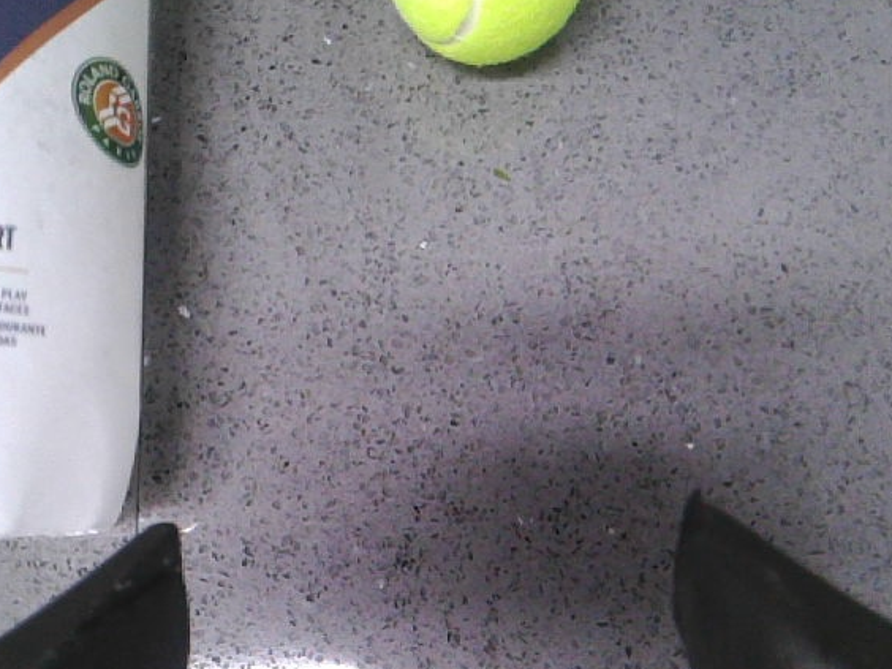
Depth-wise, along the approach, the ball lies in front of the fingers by 7 inches.
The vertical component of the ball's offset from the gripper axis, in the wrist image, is 3 inches up.
